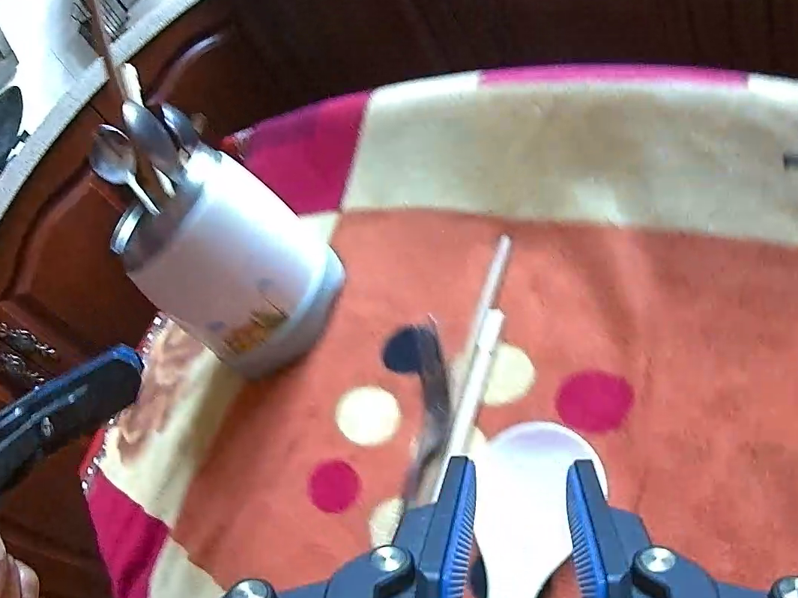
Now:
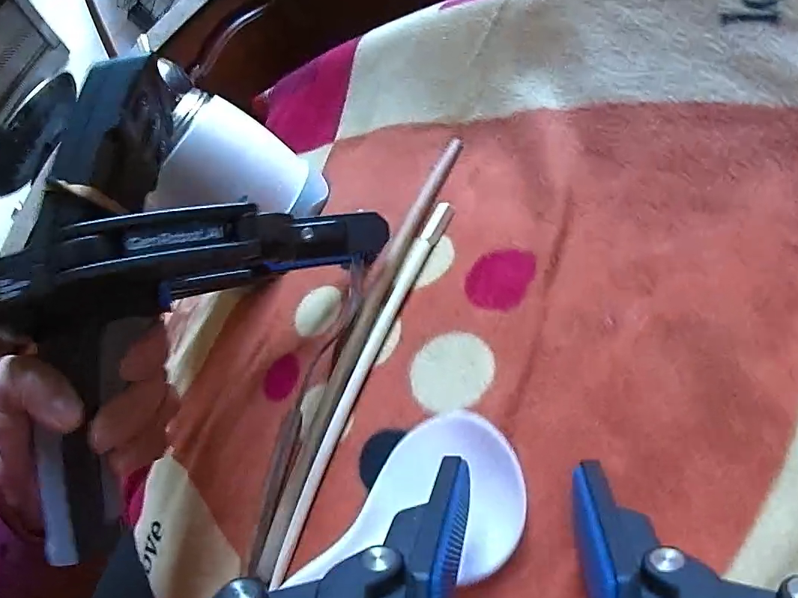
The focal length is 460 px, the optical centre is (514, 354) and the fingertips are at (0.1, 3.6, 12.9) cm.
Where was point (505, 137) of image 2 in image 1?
[567, 247]
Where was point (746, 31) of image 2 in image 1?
out of view
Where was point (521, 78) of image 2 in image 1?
[579, 184]
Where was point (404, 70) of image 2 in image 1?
[434, 147]
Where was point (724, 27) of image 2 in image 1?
[787, 169]
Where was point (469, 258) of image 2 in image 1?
[553, 378]
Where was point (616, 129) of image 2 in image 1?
[689, 260]
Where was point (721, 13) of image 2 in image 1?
[784, 155]
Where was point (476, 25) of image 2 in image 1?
[524, 114]
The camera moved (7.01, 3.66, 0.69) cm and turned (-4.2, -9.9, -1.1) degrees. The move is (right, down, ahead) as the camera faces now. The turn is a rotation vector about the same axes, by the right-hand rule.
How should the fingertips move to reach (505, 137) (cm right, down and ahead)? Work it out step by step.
Match in image 1: (567, 247)
Lens distortion: noticeable, but triangulation still works here
Without the rotation = (567, 247) rotated by (4.2, 9.9, 1.1) degrees = (655, 208)
Parallax in x = 655 - 505 = 150 px
Pixels from centre = 655 - 514 = 141 px
Depth = (focal length · move right - pixels from centre · move ahead) / parallax = (460 · 7.01 - 141 · 0.69) / 150 = (3224.6 - 97.29) / 150 = 3127.31 / 150 = 20.8 cm
Right of the camera ≈ -0.4 cm
Down from the camera ≈ -10.7 cm
From the fingertips = (right, down, depth) - fingertips = (-0.4, -10.7, 20.8) - (0.1, 3.6, 12.9) = (-0.5, -14.3, 7.9) cm
Between the fingers? no
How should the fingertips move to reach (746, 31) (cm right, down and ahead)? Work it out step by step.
Match in image 1: out of view, so can't triangulate
Estimated depth ≈ 12.9 cm
Right of the camera ≈ 9.1 cm
Down from the camera ≈ -12.6 cm
From the fingertips = (right, down, depth) - fingertips = (9.1, -12.6, 12.9) - (0.1, 3.6, 12.9) = (9.0, -16.2, 0.0) cm
Between the fingers? no
